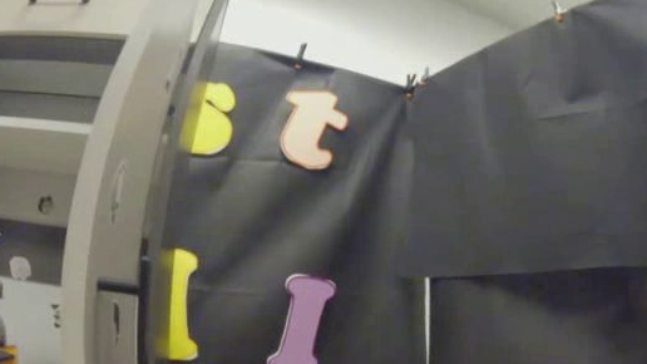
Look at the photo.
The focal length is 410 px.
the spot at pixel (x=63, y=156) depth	20.8 in
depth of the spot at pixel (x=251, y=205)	40.5 in
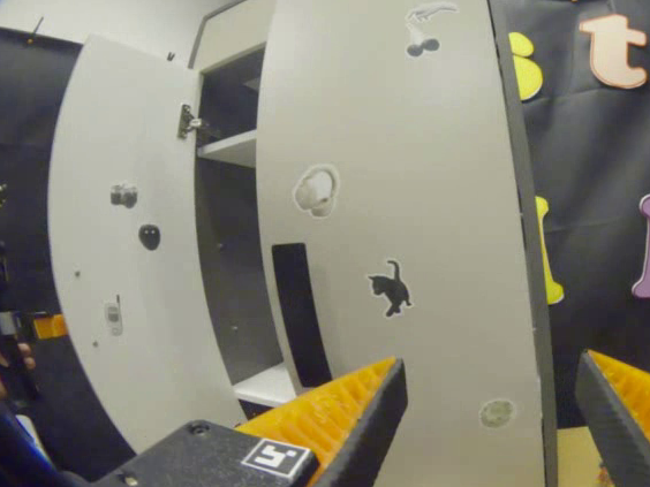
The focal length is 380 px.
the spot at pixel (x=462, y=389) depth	15.0 in
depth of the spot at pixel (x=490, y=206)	13.8 in
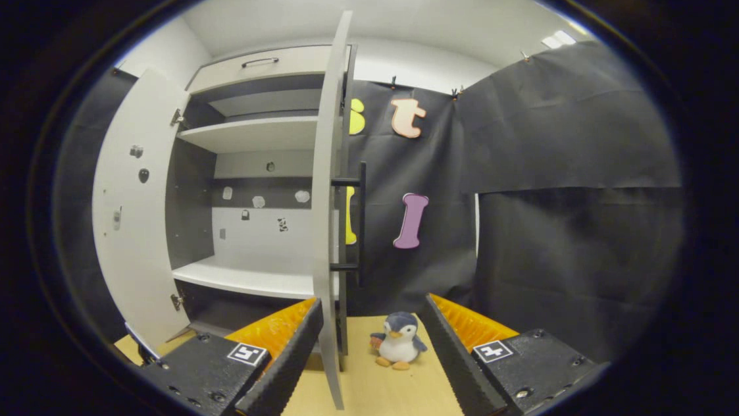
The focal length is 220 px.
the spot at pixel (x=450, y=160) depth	40.4 in
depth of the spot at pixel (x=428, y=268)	40.0 in
